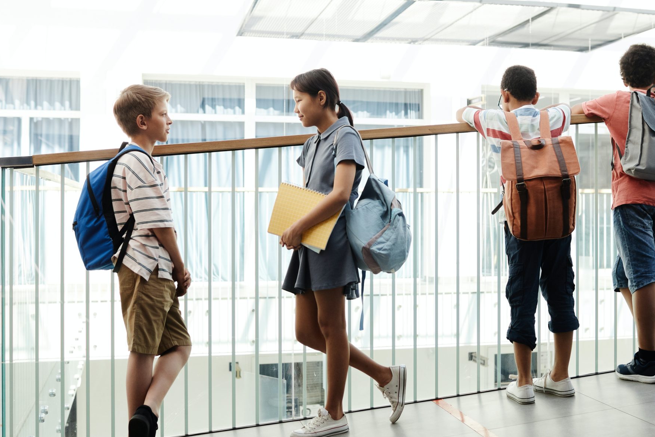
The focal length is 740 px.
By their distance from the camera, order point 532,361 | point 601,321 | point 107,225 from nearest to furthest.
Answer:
point 107,225 < point 532,361 < point 601,321

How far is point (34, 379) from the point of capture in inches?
126

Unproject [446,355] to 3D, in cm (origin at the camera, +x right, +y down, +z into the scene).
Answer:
(108, 124, 669)

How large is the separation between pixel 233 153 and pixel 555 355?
1.40 m

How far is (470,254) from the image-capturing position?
796cm

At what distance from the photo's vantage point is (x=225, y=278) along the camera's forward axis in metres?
5.68

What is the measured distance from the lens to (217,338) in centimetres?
619

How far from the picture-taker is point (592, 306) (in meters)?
6.56

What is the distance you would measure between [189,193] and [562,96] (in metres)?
5.80

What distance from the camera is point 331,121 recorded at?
2426 mm

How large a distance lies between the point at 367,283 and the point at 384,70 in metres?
4.49

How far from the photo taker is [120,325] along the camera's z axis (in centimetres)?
652

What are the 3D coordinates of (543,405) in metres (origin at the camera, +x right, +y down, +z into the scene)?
(0.78, 0.67, 2.64)

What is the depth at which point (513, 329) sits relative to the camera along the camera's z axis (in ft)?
8.67

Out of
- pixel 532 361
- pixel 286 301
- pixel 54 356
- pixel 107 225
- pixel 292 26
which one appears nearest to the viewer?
pixel 107 225

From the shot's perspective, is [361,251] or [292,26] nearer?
[361,251]

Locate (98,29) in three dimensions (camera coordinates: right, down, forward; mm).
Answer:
(-2692, -2229, 8885)

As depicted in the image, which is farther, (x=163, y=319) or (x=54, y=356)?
(x=54, y=356)

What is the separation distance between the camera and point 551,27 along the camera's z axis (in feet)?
25.3

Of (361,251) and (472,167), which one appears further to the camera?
(472,167)

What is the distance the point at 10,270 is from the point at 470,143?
658 centimetres

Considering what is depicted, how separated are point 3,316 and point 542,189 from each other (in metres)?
1.83

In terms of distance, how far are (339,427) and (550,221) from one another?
0.99 m
